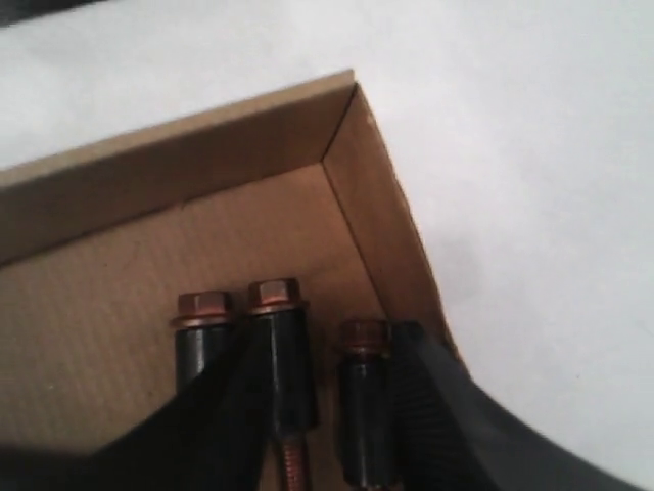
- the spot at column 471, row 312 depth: 18.4 cm
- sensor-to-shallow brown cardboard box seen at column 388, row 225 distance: 14.5 cm
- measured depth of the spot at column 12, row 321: 14.9 cm
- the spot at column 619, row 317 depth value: 19.7 cm
